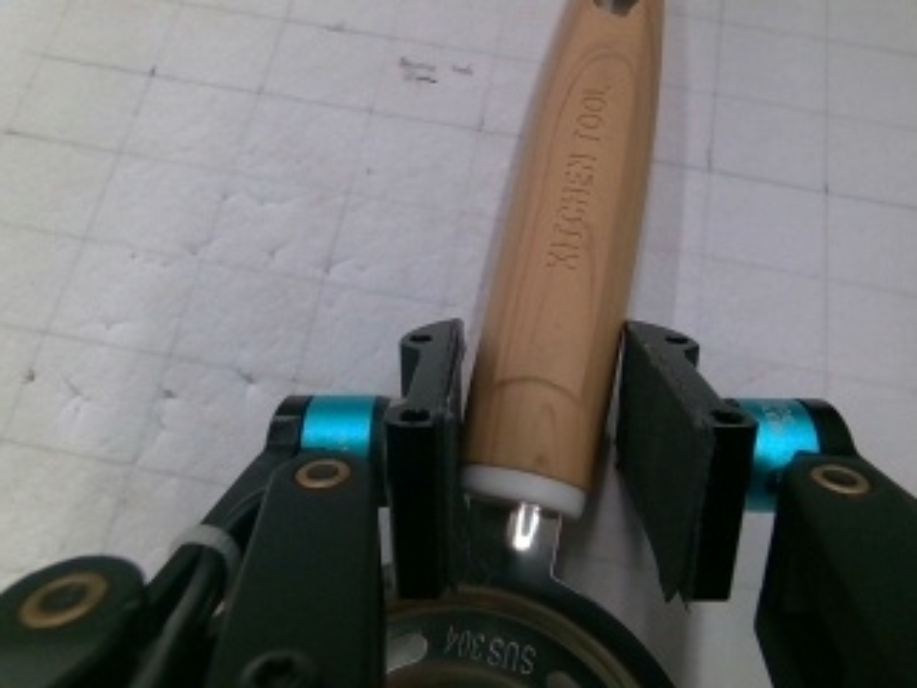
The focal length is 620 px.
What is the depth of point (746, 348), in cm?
11.6
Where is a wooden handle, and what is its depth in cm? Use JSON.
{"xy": [563, 273], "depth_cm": 8.9}
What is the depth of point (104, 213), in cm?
12.1
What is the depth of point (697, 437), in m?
0.07
